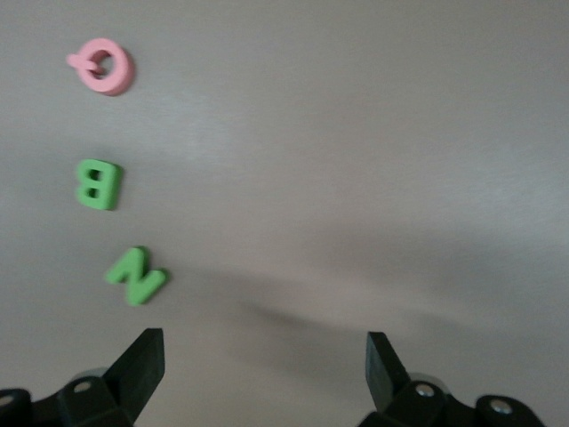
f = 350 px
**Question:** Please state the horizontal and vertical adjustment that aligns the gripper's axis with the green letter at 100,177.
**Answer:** 11.4 centimetres to the left / 8.3 centimetres up

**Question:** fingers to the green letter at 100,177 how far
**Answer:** 15.8 centimetres

